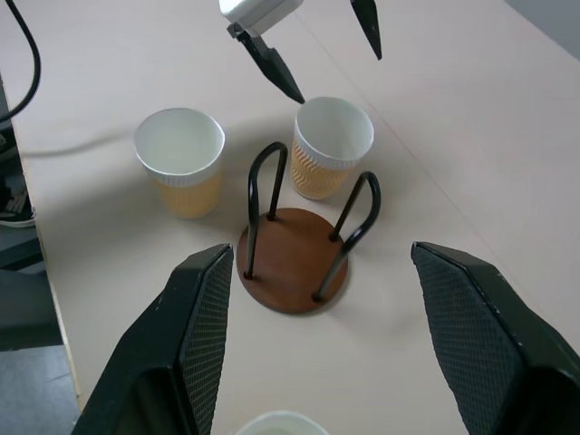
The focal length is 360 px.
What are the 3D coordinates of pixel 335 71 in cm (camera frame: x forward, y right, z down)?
(49.0, 6.9, -20.1)

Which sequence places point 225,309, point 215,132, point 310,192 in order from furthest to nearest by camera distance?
point 310,192
point 215,132
point 225,309

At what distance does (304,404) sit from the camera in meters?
0.29

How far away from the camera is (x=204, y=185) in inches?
12.01

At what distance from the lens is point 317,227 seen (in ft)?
1.20

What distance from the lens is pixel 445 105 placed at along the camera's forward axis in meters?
0.49

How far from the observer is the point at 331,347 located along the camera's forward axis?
0.32 meters

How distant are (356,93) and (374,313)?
0.952ft

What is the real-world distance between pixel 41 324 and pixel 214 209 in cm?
20.5

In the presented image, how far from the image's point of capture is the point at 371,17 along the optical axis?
272 millimetres

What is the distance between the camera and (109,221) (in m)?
0.34

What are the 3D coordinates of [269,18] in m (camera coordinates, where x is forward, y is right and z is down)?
(0.235, -0.011, -0.131)

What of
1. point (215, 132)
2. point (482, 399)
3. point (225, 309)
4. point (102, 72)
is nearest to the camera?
point (482, 399)

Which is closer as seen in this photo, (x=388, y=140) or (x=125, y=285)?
(x=125, y=285)

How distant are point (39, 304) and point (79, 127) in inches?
7.51

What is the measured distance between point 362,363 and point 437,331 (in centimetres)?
24.6

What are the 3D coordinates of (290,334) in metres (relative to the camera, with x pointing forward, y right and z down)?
(0.316, 0.004, 0.104)

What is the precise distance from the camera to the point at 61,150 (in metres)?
0.37

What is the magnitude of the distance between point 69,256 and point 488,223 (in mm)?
437

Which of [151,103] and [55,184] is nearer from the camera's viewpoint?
[55,184]

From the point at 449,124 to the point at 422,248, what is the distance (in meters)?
0.43

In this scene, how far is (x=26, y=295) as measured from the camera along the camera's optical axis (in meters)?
0.35

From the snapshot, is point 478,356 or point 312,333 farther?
point 312,333
